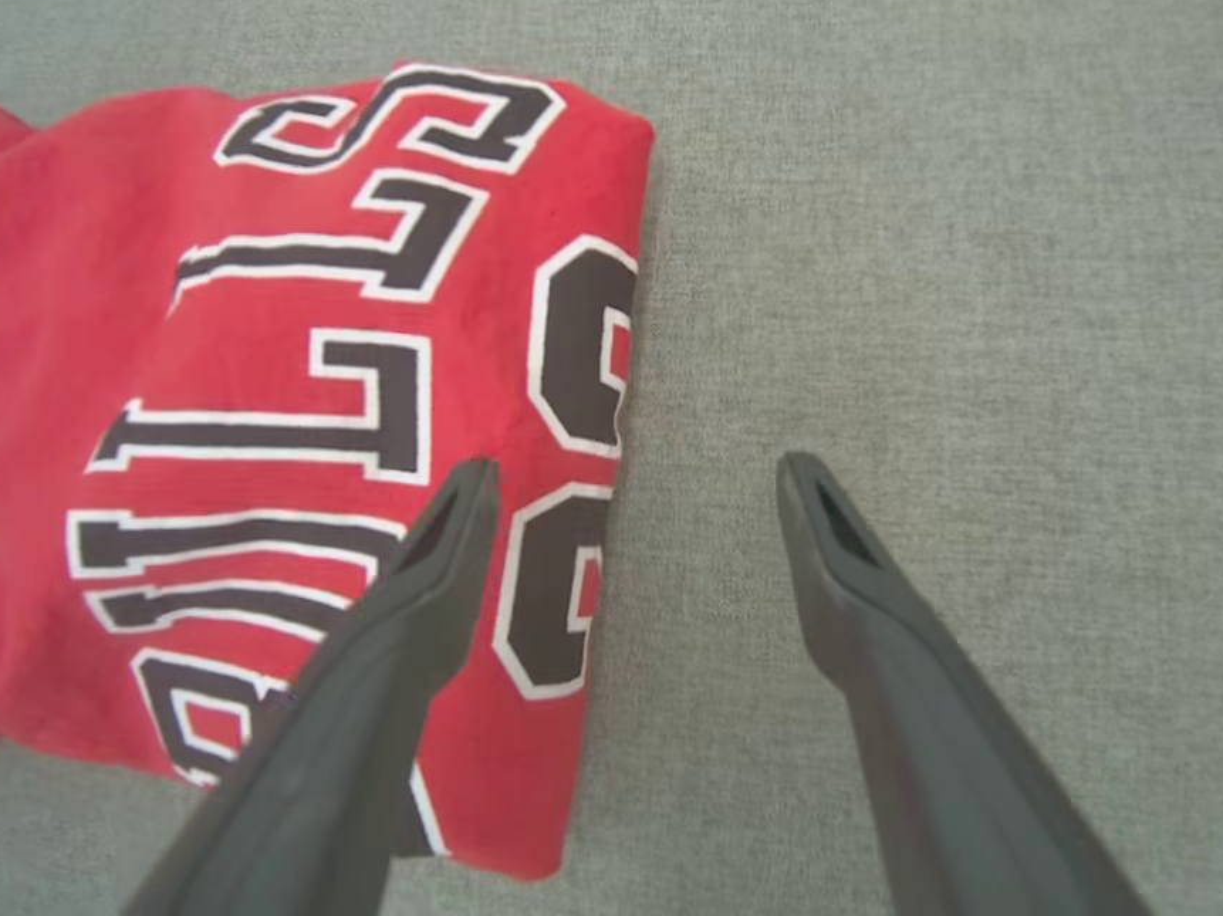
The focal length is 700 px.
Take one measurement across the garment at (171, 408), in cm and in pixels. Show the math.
Real size ≈ 14.4 cm
Opposite edges: (137, 767), (202, 90)
Size in the image = √((202 - 137)² + (767 - 90)²) = 680 px
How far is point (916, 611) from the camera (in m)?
0.081
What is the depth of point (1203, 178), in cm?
15.4
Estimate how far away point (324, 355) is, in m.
0.123
